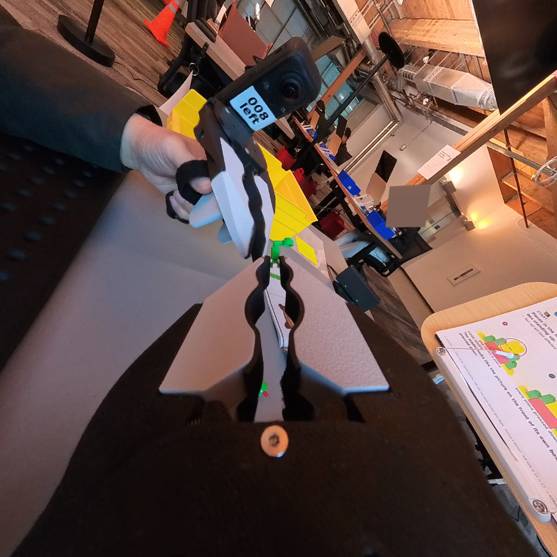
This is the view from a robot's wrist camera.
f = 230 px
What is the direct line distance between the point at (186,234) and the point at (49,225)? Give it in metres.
0.159

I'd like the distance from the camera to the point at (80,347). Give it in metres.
0.181

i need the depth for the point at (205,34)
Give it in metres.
1.367

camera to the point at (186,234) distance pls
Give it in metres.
0.345

